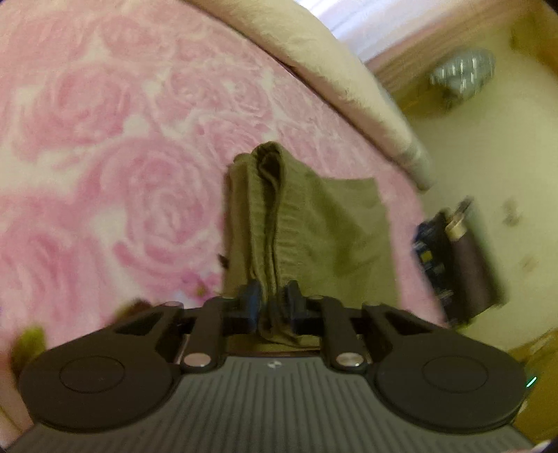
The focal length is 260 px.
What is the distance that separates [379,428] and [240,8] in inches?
23.94

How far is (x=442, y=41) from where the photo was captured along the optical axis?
1283 mm

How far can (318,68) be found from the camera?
1.764 ft

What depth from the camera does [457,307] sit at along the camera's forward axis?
21.40 inches

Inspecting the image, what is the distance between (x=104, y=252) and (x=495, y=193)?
200.7cm

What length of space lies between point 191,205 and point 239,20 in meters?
0.464

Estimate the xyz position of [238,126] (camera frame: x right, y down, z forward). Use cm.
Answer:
(-4.4, -11.2, 29.2)

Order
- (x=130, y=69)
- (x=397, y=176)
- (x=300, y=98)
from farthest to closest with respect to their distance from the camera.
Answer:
(x=397, y=176)
(x=300, y=98)
(x=130, y=69)

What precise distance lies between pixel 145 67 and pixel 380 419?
0.327m

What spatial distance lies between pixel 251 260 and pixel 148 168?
106mm

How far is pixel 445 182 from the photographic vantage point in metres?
1.612

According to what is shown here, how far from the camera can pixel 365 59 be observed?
158.2 cm

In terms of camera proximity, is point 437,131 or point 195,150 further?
point 437,131

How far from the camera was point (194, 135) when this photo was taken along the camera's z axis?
9.18 inches

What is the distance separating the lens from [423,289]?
525 millimetres

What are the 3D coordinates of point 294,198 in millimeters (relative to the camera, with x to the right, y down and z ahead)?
(15, -18, 202)

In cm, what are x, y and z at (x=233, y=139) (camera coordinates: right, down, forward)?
(-4.6, -8.9, 27.3)

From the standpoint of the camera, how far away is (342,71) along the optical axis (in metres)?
0.584

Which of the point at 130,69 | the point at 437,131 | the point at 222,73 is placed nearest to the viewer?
the point at 130,69

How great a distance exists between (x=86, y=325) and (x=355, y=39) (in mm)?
2038

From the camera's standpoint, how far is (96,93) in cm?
16.6

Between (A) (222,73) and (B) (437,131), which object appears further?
(B) (437,131)
